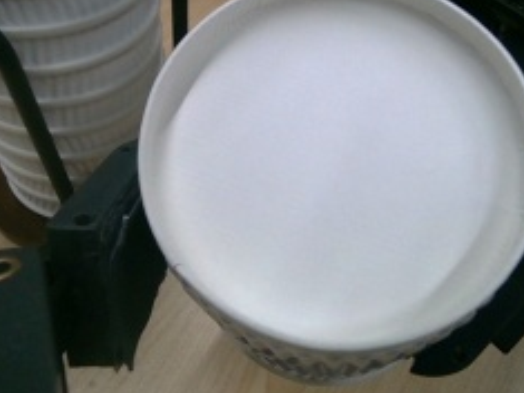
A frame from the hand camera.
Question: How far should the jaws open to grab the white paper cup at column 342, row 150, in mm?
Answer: About 57mm, judging by the image.

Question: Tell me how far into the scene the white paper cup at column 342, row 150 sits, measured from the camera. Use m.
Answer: The camera is 0.072m from the white paper cup at column 342, row 150.

